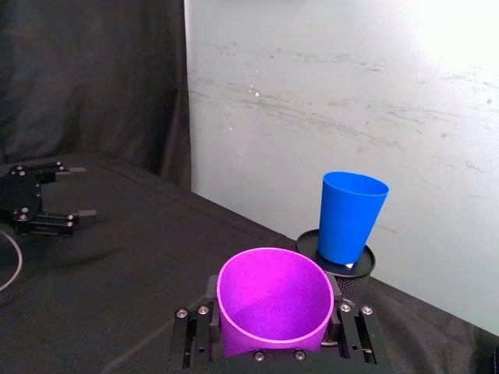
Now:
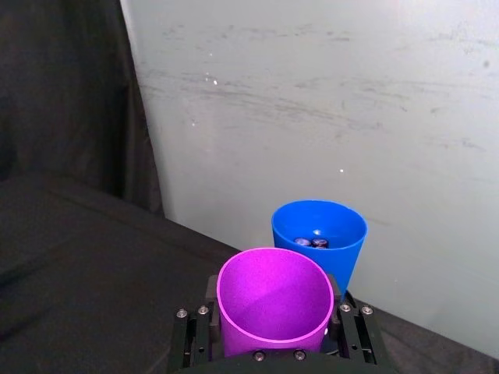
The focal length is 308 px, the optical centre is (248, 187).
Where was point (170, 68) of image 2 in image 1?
[218, 78]
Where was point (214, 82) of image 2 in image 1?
[256, 94]
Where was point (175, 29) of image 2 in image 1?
[229, 46]
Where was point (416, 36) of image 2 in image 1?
[434, 73]
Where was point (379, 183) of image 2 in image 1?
[391, 194]
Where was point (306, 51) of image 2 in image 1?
[341, 76]
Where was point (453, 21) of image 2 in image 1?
[465, 65]
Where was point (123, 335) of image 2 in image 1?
[180, 272]
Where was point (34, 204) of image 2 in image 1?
[95, 175]
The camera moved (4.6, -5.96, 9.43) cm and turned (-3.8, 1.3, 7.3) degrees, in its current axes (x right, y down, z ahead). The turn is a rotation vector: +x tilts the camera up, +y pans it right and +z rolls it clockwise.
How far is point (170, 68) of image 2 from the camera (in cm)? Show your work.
Match in image 1: (218, 78)
Lens distortion: small
Without the rotation = (218, 78) rotated by (3.8, -1.3, -7.3) degrees = (195, 59)
Disparity in x = 195 - 170 = 25 px
Pixels from centre = 195 - 248 = -53 px
Depth = (focal length * move right - pixels from centre * move ahead) / disparity = (308 * 4.6 - (-53) * 9.43) / 25 = (1416.8 - (-499.79)) / 25 = 1916.59 / 25 = 76.7 cm
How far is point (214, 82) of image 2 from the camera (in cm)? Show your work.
Match in image 1: (256, 94)
Lens distortion: small
Without the rotation = (256, 94) rotated by (3.8, -1.3, -7.3) degrees = (236, 71)
Disparity in x = 236 - 214 = 22 px
Pixels from centre = 236 - 248 = -12 px
Depth = (focal length * move right - pixels from centre * move ahead) / disparity = (308 * 4.6 - (-12) * 9.43) / 22 = (1416.8 - (-113.16)) / 22 = 1529.96 / 22 = 69.5 cm
